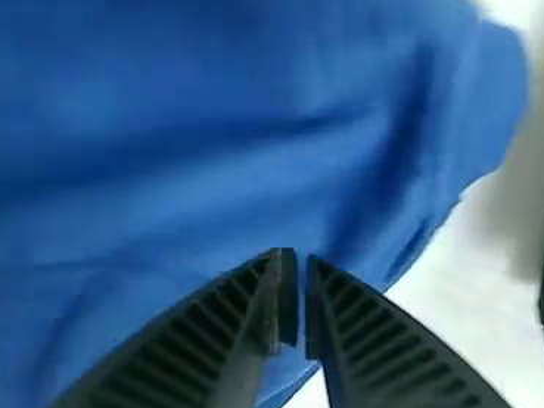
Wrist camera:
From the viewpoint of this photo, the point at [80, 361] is twenty-two centimetres away.
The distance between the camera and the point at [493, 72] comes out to eighteen centimetres.
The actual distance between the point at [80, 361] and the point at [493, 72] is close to fifteen centimetres.
